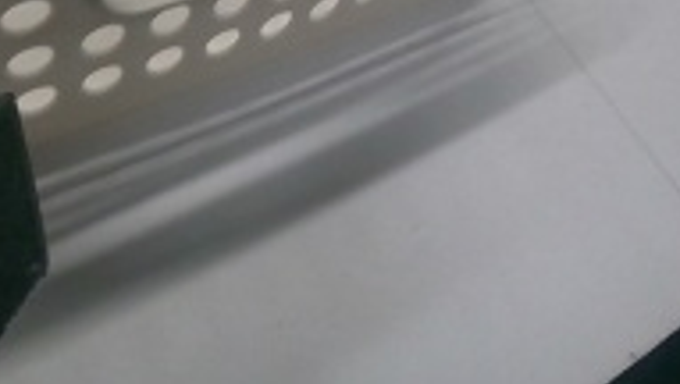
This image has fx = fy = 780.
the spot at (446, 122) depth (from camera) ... 219 mm.
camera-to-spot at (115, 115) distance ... 192 mm.
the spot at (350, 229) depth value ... 196 mm.
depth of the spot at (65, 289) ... 173 mm.
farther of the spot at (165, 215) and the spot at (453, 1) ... The spot at (453, 1).
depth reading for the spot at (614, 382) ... 199 mm.
